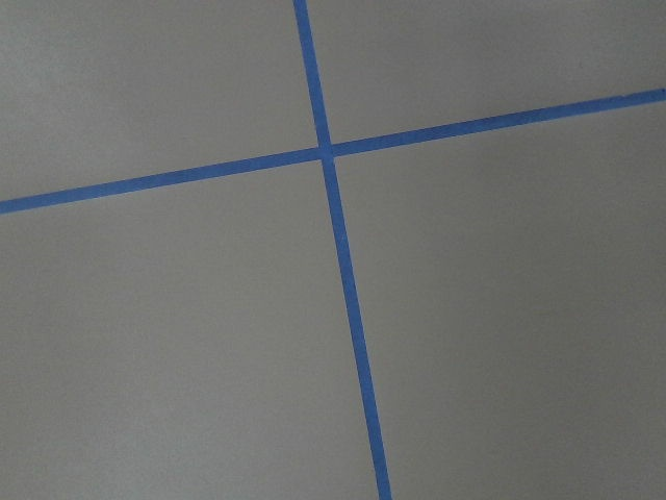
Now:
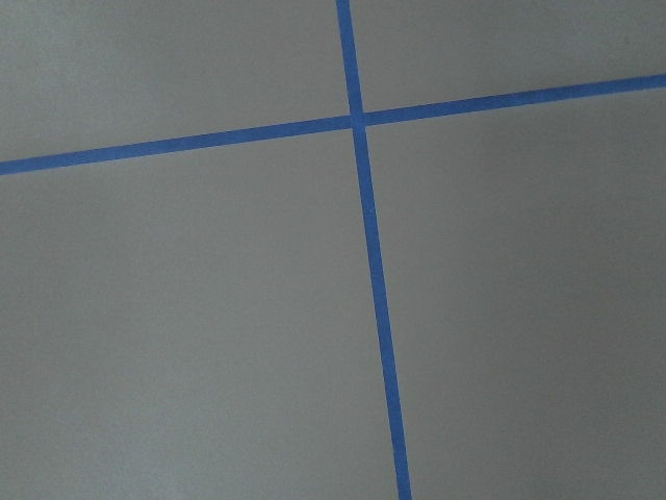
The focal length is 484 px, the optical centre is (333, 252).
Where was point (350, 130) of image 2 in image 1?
[318, 161]
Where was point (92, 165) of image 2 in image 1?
[71, 204]
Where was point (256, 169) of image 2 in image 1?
[230, 202]
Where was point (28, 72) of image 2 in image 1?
[7, 117]
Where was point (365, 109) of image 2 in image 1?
[333, 142]
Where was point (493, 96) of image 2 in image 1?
[455, 123]
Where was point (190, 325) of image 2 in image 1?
[172, 356]
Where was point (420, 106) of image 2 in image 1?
[386, 136]
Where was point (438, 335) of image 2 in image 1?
[413, 356]
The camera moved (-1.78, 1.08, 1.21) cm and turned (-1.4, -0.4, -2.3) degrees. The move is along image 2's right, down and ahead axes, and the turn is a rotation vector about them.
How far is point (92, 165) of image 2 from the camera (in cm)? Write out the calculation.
In image 1: (71, 204)
Lens distortion: small
With the camera's turn undone = (71, 204) rotated by (1.4, 0.4, 2.3) degrees = (77, 182)
Parallax in y = 182 - 165 = 17 px
Pixels from centre = 182 - 252 = -70 px
Depth = (focal length * move down - pixels from centre * move ahead) / parallax = (484 * 1.08 - (-70) * 1.21) / 17 = (522.72 - (-84.7)) / 17 = 607.42 / 17 = 35.7 cm
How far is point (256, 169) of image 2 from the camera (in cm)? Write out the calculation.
In image 1: (230, 202)
Lens distortion: small
With the camera's turn undone = (230, 202) rotated by (1.4, 0.4, 2.3) degrees = (236, 186)
Parallax in x = 236 - 256 = -20 px
Pixels from centre = 236 - 333 = -97 px
Depth = (focal length * move right - pixels from centre * move ahead) / parallax = (484 * (-1.78) - (-97) * 1.21) / (-20) = (-861.52 - (-117.37)) / (-20) = -744.15 / (-20) = 37.2 cm
